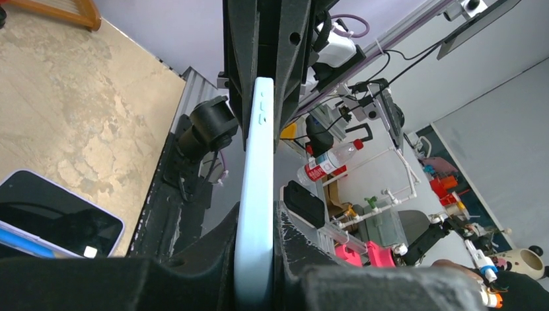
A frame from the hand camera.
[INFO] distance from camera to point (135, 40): 72.7 cm.
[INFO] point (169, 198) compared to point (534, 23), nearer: Point (169, 198).
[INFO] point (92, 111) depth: 49.3 cm.
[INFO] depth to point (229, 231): 10.1 cm.
